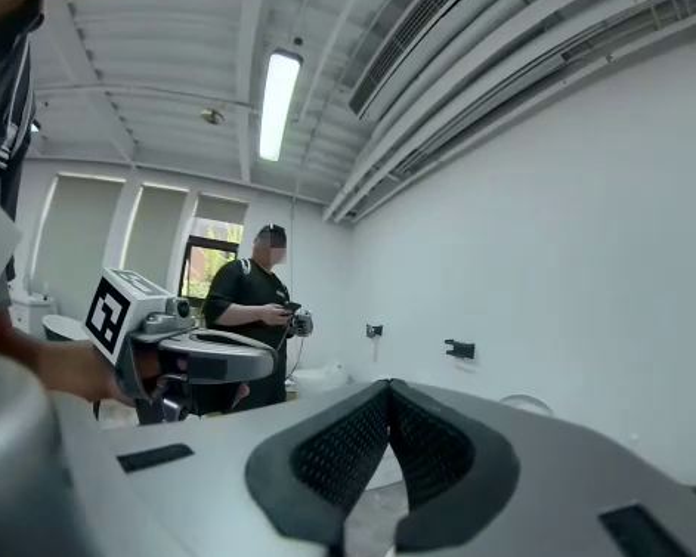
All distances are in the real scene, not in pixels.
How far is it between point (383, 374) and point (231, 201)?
275.1cm

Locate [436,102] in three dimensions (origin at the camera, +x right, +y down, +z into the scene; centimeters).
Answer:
(47.3, -103.2, 101.8)

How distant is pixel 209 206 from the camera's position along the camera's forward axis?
8.829ft

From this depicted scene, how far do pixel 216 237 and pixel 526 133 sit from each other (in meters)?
3.283

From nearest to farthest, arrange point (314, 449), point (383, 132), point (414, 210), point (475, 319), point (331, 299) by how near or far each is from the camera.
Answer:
point (314, 449)
point (475, 319)
point (383, 132)
point (414, 210)
point (331, 299)

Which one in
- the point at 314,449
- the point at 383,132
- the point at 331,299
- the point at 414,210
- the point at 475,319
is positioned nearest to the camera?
the point at 314,449

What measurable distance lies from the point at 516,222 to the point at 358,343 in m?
2.063

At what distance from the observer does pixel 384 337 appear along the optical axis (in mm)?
2026

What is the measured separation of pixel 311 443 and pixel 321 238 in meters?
3.030

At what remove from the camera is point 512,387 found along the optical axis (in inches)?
33.53

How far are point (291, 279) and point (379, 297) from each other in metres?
1.219

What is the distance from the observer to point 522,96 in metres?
0.814

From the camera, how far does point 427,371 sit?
1.448 meters

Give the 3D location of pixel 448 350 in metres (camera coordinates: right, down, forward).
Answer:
(0.596, 0.449, 1.229)

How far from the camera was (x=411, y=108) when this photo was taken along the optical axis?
1120 millimetres

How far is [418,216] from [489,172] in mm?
713

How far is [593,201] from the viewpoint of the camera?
55.8cm

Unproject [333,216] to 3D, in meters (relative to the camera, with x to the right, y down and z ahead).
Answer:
(-0.216, -0.848, 3.032)

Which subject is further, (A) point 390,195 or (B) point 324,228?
(B) point 324,228

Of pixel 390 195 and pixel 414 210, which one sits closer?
pixel 414 210

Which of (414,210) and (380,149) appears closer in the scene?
(380,149)

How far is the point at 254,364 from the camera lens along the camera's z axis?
0.643 feet

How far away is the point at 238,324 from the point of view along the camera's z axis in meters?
0.758
